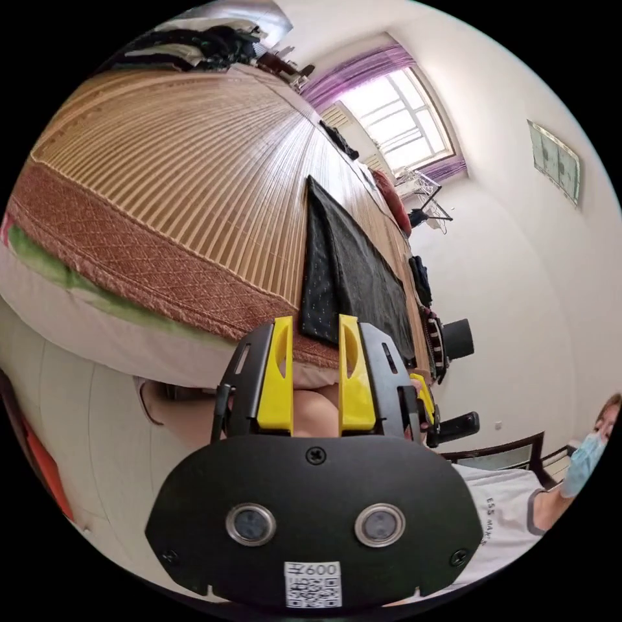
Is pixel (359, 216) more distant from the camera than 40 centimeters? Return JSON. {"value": true}
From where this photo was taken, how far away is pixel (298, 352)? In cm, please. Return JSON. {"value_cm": 31.2}
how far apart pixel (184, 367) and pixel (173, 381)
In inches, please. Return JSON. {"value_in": 1.6}
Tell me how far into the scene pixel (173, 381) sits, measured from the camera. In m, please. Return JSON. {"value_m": 0.217}
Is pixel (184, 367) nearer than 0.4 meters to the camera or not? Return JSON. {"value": true}
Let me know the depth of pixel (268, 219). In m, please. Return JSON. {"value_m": 0.342}
